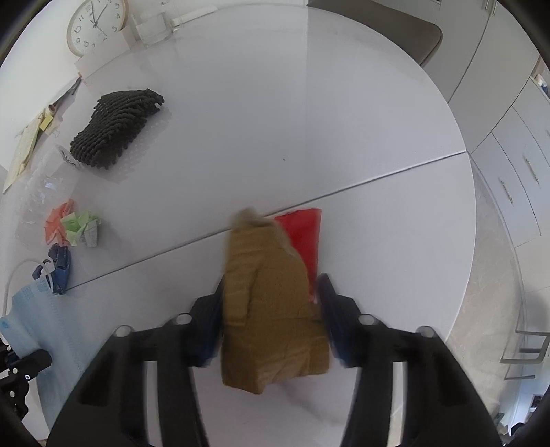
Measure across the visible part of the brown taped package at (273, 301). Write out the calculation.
True span ≈ 4.1 cm
Endpoints: (222, 301), (313, 301)
Span in the image = 313 - 222 = 91 px
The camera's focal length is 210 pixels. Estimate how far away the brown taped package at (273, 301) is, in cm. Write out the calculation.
Distance = focal length × true span / span in the image = 210 × 4.1 / 91 = 9.5 cm
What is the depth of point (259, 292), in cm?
8.9
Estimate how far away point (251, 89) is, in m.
0.20
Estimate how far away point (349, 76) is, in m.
0.20
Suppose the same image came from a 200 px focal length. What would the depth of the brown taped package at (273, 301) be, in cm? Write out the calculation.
Distance = focal length × true span / span in the image = 200 × 4.1 / 91 = 9.0 cm
